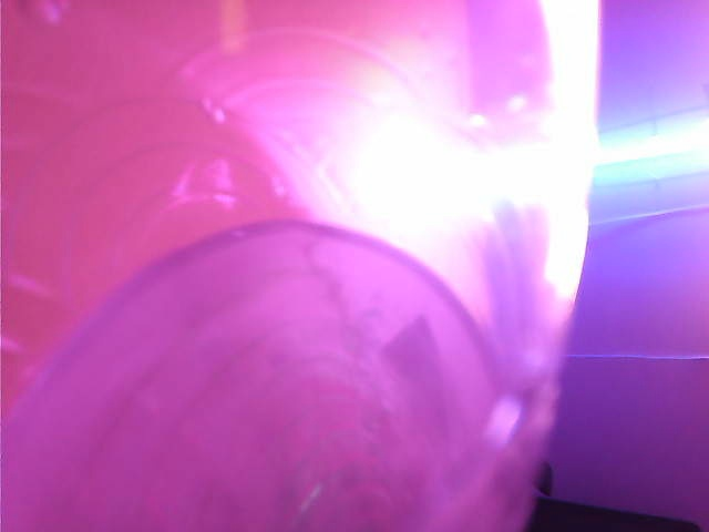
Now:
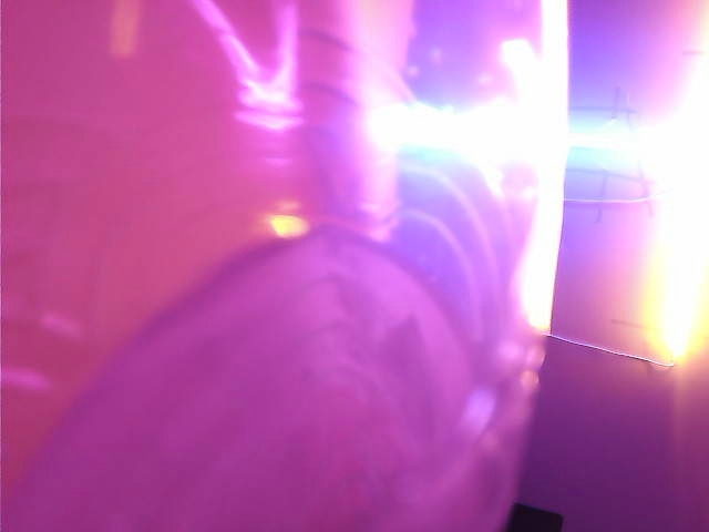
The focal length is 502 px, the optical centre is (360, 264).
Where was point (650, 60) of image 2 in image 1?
out of view
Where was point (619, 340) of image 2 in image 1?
out of view
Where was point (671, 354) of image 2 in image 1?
out of view
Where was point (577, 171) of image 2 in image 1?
[686, 176]
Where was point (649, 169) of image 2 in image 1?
out of view
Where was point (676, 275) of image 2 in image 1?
out of view
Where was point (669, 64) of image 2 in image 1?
out of view
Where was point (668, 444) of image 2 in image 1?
out of view
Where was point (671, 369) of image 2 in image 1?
out of view
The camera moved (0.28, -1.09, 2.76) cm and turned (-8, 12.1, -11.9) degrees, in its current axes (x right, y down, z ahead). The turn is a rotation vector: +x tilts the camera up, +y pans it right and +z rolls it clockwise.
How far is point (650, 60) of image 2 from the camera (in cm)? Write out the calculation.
Same point in image 1: out of view, so can't triangulate
Depth by eye ≈ 149.3 cm
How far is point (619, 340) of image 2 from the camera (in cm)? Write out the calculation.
Same point in image 1: out of view, so can't triangulate
Depth by eye ≈ 156.4 cm
